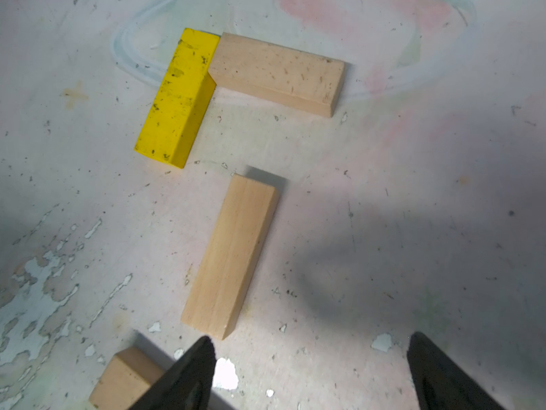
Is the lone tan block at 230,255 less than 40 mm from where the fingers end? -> nope
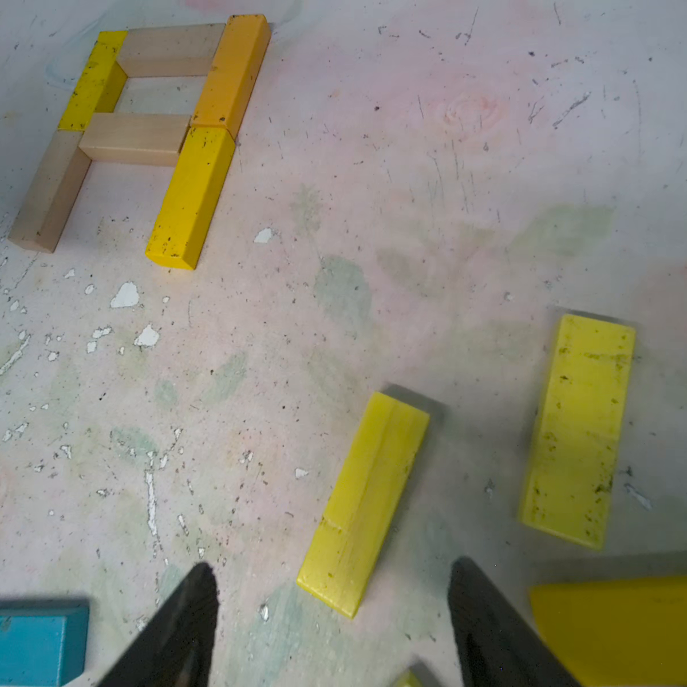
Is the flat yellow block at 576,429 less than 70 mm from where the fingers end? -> nope
